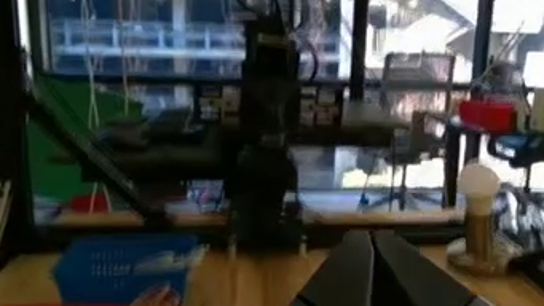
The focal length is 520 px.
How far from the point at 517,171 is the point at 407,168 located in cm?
80.7

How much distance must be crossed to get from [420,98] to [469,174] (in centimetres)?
293.4

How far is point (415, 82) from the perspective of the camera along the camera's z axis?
3.507m

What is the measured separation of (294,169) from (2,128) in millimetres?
414

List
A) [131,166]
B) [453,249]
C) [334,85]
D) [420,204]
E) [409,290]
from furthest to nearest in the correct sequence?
[420,204] > [131,166] > [453,249] > [334,85] > [409,290]

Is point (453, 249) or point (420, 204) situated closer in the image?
point (453, 249)

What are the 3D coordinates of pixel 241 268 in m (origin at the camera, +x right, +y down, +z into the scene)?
(-0.041, 0.164, 0.736)

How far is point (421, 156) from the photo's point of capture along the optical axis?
3.178 m

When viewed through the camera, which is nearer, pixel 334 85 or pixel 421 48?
pixel 334 85

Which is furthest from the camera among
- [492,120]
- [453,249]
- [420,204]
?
[420,204]

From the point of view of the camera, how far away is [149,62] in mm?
3611

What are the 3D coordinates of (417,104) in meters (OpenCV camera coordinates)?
(1.016, -0.338, 3.519)

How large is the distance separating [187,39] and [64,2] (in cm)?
81.0

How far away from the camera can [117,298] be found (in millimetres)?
605

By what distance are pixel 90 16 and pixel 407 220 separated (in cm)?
319.0

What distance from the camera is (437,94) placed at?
352.6 cm

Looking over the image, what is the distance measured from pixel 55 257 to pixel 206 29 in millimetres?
2959

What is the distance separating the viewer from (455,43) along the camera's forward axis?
3609 mm

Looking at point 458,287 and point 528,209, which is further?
point 528,209

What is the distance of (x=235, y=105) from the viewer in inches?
25.31

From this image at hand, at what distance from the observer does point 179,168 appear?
1.145m

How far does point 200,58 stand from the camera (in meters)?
3.603

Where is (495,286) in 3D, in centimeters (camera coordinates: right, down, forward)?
(30.6, 18.2, 67.4)
